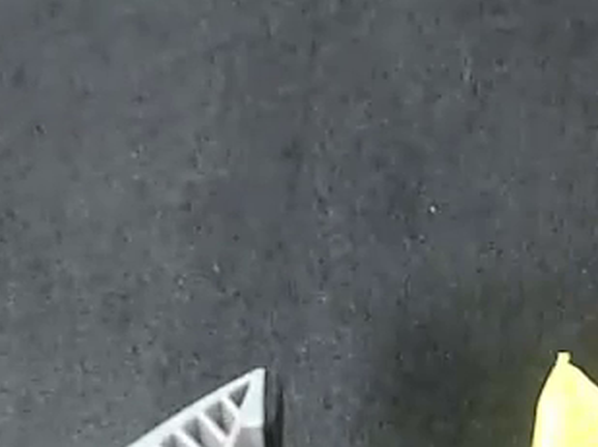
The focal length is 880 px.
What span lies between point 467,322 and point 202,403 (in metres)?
0.055

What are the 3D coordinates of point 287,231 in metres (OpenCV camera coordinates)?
(-0.002, 0.001, 0.156)

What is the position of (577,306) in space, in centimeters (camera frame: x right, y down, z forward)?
(4.7, 1.4, 14.7)

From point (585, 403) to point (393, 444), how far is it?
0.043 meters

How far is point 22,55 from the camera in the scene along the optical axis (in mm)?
168

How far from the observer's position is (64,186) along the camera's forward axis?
16.3 centimetres

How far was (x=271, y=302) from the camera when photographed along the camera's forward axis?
0.155 meters

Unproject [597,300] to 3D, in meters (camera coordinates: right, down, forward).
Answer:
(0.050, 0.013, 0.146)

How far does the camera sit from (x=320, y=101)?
6.22 inches

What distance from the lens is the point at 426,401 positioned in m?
0.148

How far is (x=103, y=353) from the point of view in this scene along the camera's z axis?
0.158 m

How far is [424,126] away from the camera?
15.5 cm

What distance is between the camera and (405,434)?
148 millimetres

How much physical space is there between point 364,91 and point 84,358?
6.9 centimetres

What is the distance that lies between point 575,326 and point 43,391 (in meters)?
0.094

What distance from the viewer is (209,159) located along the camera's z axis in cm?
16.0

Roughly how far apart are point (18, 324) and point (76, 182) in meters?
0.028
